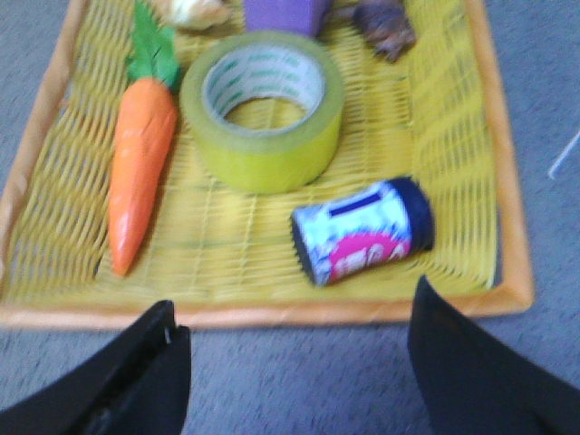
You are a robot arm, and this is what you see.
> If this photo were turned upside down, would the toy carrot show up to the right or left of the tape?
right
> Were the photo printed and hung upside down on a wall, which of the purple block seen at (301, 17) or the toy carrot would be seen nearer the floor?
the purple block
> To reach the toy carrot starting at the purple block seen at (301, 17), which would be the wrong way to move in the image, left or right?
right
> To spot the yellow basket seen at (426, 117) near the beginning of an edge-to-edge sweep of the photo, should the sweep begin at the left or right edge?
right
